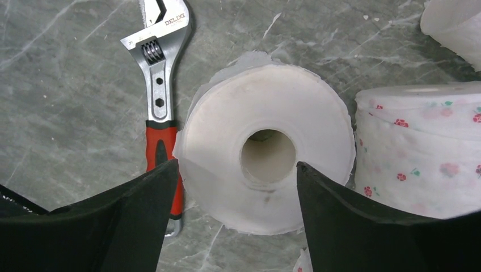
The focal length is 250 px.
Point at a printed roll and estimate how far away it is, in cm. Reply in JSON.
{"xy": [418, 121], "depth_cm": 16.1}
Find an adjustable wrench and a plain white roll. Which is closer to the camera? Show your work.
Adjustable wrench: at (154, 45), depth ≈ 22.6 cm
Plain white roll: at (273, 96), depth ≈ 14.7 cm
Comparison: 14.7 < 22.6
Closer: plain white roll
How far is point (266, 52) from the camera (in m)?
0.24
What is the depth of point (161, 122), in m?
0.24
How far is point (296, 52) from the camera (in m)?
0.24
